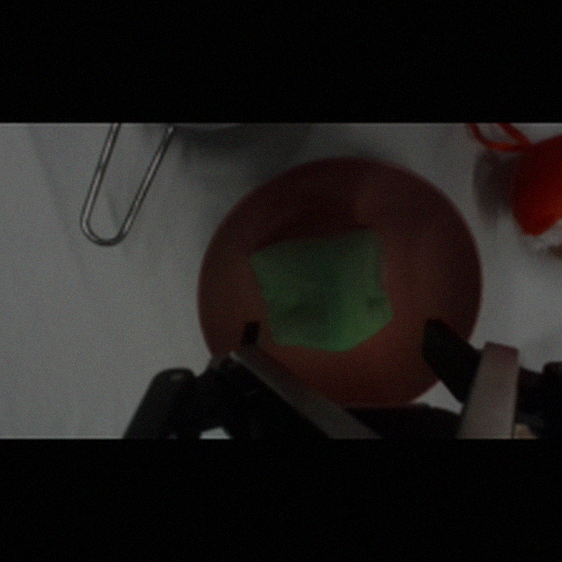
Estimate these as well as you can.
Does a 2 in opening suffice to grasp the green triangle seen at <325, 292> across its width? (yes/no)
no
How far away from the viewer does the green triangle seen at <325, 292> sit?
From the viewpoint of this photo, the green triangle seen at <325, 292> is 8 in away.
